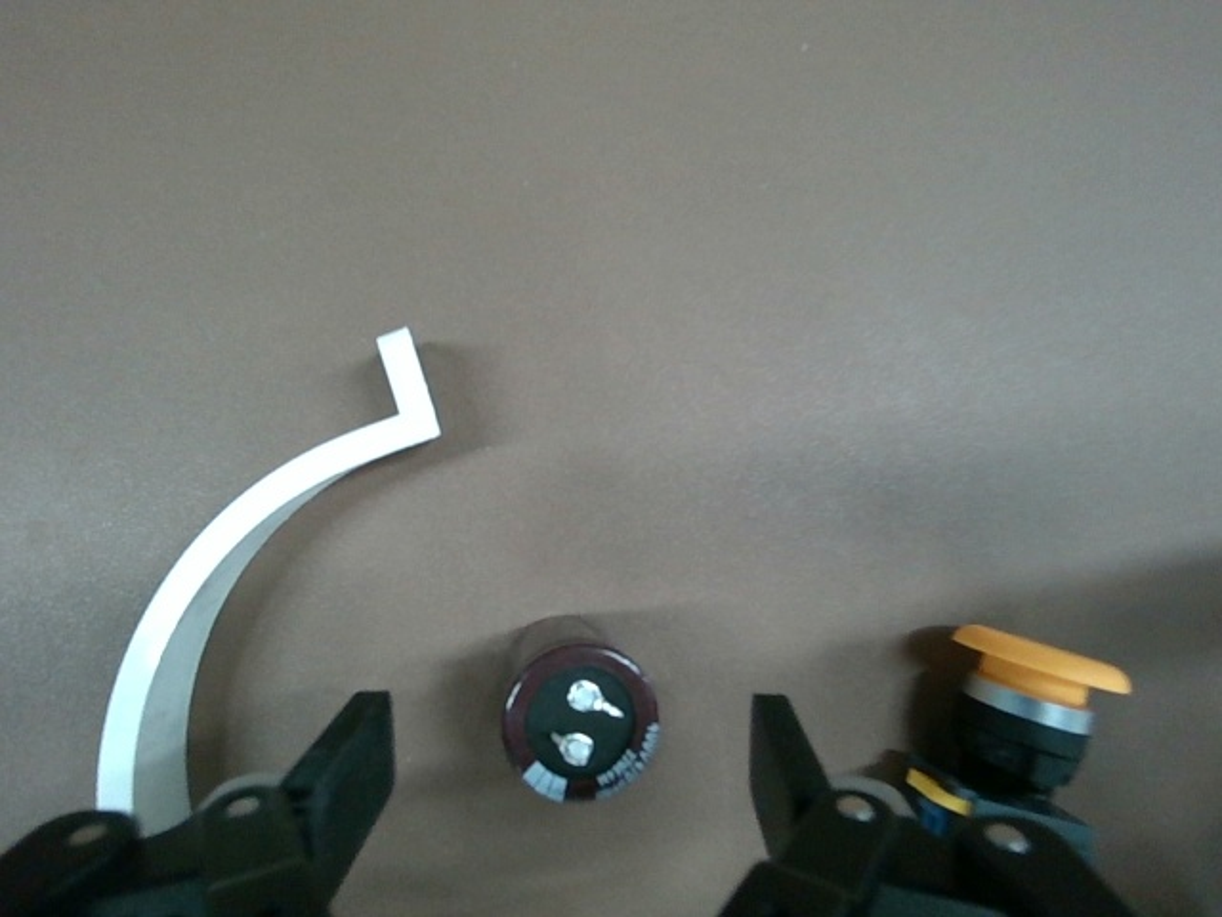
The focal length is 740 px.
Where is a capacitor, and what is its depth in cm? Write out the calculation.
Location: (583, 723)
Edge pixels: (503, 713), (656, 701)
Apparent size = √((656 − 503)² + (713 − 701)²) = 153 px
Real size ≈ 2.7 cm
Distance from the camera = focal length × real size / apparent size = 740 × 2.7 / 153 = 13.1 cm
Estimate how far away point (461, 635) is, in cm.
17.9
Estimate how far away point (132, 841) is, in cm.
10.2
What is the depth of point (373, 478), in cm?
18.0
